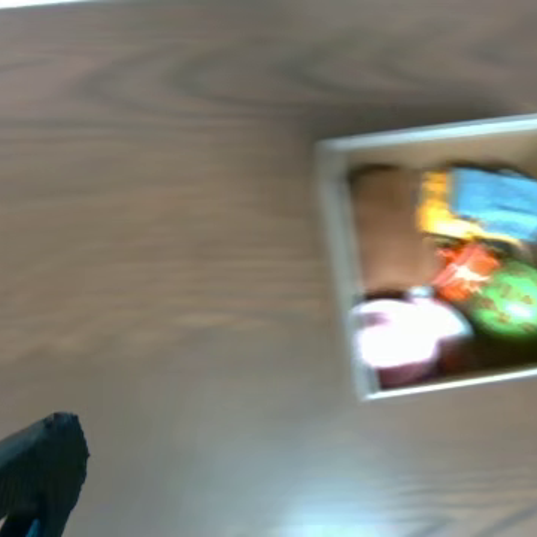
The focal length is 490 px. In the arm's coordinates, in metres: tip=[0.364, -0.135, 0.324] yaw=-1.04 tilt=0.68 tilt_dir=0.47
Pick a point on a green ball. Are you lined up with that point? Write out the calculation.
Green ball: at (513, 311)
Going straight down, the gripper lands at: (284, 392)
Gap right in the picture ≈ 0.179 m
Gap up in the picture ≈ 0.066 m
Picture right, in the arm's axes = (cos(yaw), sin(yaw)) = (cos(-1.04), sin(-1.04)) = (0.506, -0.862)
Picture up, in the arm's axes = (-sin(yaw), cos(yaw)) = (0.862, 0.506)
Move = gap right * picture right + gap up * picture up = 0.179 * (0.506, -0.862) + 0.066 * (0.862, 0.506) = (0.147, -0.121) m
New position = tip + move = (0.364, -0.135) + (0.147, -0.121) = (0.511, -0.256) m
Distance to move = sqrt(0.147^2 + (-0.121)^2) = 0.190 m
Lined up (within 0.02 m)? 0.190 >= 0.02, so no
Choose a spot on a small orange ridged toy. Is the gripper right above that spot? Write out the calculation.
Small orange ridged toy: at (470, 260)
Going straight down, the gripper lands at: (284, 392)
Gap right in the picture ≈ 0.149 m
Gap up in the picture ≈ 0.108 m
Picture right, in the arm's axes = (cos(yaw), sin(yaw)) = (cos(-1.04), sin(-1.04)) = (0.506, -0.862)
Picture up, in the arm's axes = (-sin(yaw), cos(yaw)) = (0.862, 0.506)
Move = gap right * picture right + gap up * picture up = 0.149 * (0.506, -0.862) + 0.108 * (0.862, 0.506) = (0.168, -0.074) m
New position = tip + move = (0.364, -0.135) + (0.168, -0.074) = (0.532, -0.209) m
Distance to move = sqrt(0.168^2 + (-0.074)^2) = 0.184 m
Lined up (within 0.02 m)? 0.184 >= 0.02, so no
